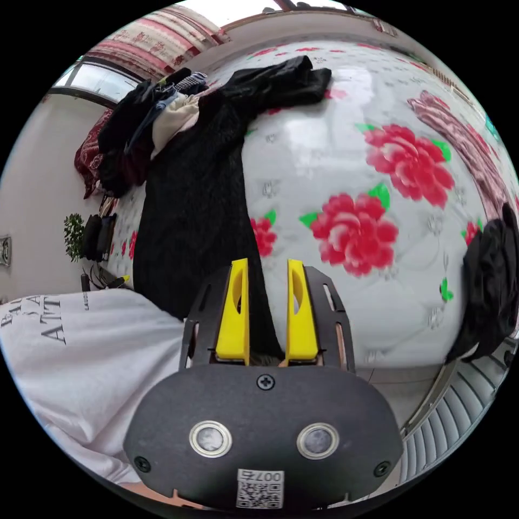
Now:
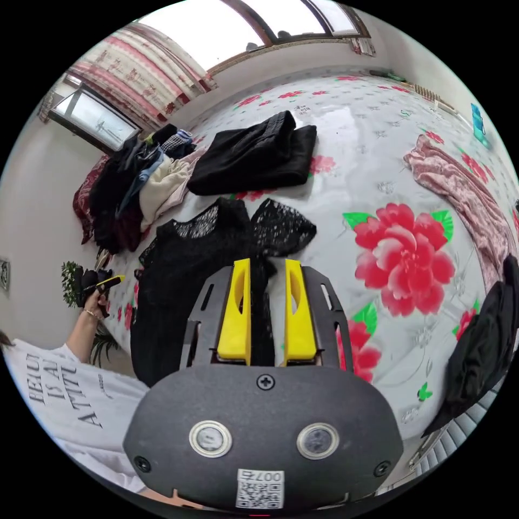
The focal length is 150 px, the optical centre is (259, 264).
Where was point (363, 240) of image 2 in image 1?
[371, 140]
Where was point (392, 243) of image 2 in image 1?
[397, 147]
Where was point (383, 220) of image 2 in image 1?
[388, 132]
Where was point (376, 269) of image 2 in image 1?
[384, 161]
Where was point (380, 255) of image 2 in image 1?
[387, 152]
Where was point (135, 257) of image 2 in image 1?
[142, 189]
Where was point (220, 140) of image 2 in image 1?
[239, 75]
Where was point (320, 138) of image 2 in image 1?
[334, 78]
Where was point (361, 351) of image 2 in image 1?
[379, 223]
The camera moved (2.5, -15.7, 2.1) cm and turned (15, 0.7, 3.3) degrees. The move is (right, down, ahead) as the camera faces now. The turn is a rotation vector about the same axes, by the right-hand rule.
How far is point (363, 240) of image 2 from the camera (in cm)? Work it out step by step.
Same point in image 1: (371, 140)
Lens distortion: too large to triangulate
Depth by eye ≈ 22.7 cm
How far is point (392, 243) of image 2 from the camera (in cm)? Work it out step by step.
Same point in image 1: (397, 147)
Lens distortion: too large to triangulate
Depth by eye ≈ 20.0 cm
